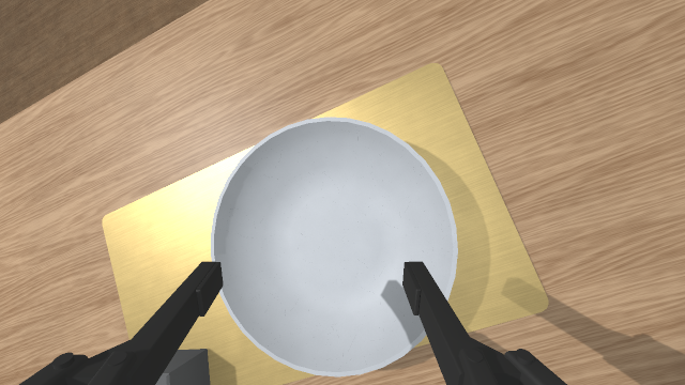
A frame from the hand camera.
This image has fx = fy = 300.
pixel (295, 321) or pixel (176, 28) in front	pixel (295, 321)
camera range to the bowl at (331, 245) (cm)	24.3
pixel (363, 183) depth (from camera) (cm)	24.0
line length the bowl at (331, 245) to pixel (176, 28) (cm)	27.0
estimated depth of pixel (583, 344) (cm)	20.3
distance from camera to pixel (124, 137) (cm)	30.8
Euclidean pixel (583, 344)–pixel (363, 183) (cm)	18.8
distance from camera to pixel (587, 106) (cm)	21.2
